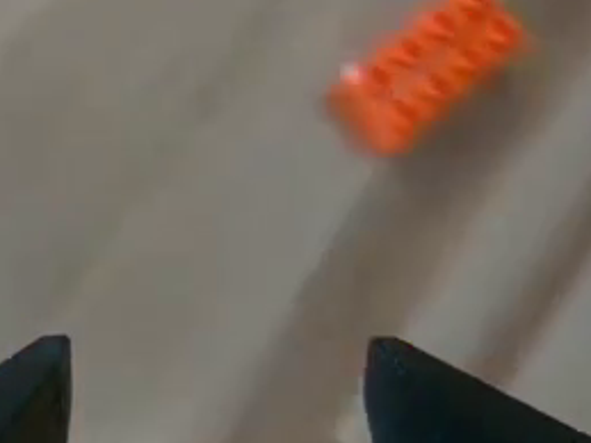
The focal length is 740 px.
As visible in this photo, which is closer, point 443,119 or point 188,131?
point 188,131

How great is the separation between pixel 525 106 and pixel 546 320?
0.082m

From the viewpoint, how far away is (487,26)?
27.9 cm

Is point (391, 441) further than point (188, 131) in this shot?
No

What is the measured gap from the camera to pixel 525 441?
79 millimetres

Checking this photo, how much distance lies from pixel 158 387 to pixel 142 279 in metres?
0.039

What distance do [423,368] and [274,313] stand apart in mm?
175

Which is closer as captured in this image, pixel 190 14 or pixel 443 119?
pixel 190 14

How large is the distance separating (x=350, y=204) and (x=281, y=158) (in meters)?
0.031

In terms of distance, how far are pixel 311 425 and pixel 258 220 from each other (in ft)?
0.252

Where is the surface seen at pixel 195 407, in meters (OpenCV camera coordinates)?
(-0.036, 0.066, 0.260)

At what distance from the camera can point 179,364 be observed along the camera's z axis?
10.21 inches

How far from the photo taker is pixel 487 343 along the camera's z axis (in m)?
0.291

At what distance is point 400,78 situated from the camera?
26.9 cm

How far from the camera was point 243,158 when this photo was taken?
272 mm

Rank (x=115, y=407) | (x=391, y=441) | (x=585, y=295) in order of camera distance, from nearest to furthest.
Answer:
(x=391, y=441) < (x=115, y=407) < (x=585, y=295)

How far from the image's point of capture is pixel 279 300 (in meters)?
0.271

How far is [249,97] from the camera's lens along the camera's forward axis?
27.5 centimetres

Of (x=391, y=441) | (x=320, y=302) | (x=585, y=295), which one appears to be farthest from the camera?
(x=585, y=295)

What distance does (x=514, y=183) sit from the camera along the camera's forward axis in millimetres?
300

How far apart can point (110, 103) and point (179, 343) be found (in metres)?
0.090

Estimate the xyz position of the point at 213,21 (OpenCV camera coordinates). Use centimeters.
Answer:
(-3.1, -7.4, 27.4)

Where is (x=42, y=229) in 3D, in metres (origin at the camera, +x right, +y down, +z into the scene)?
(-0.089, 0.003, 0.251)
